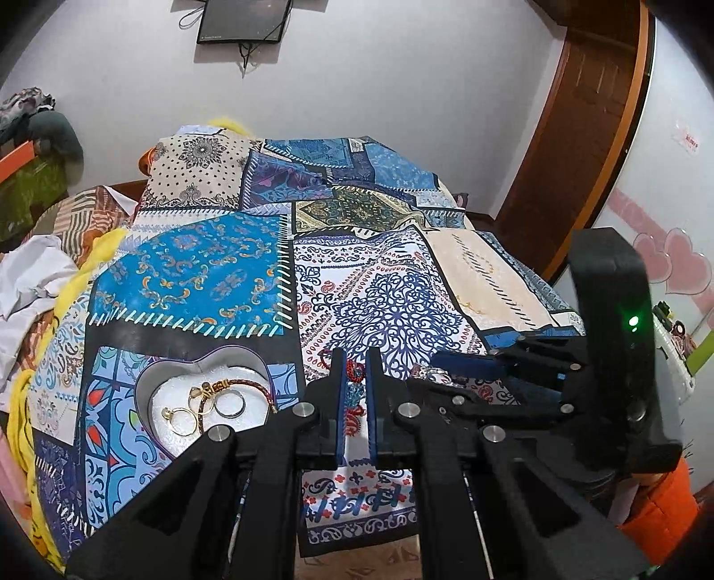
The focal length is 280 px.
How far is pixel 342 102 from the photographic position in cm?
120.1

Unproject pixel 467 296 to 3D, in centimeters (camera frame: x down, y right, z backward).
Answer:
(1.0, 11.6, -27.8)

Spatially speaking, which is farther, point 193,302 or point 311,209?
point 311,209

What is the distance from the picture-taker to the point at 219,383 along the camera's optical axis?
16.2 centimetres

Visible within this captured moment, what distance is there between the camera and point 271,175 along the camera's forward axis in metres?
0.561

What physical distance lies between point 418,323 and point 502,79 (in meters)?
1.995

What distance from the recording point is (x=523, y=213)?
5.813ft

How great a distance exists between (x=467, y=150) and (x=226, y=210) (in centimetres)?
174.8

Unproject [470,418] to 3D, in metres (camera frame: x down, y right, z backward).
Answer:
(0.063, 0.054, -0.113)

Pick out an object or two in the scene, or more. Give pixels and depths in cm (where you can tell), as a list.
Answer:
- red-and-teal beaded bracelet (354, 374)
- heart-shaped tin (149, 384): 14.0 cm

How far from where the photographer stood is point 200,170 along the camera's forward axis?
1.464 ft

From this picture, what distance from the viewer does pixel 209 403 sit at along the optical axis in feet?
0.497

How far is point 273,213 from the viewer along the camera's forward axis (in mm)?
424

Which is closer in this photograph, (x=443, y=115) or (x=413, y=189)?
(x=413, y=189)

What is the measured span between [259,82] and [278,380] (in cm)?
138.3

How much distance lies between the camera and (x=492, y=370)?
16.4 centimetres

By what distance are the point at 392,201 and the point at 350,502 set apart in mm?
515

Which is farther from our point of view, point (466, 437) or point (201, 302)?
point (201, 302)
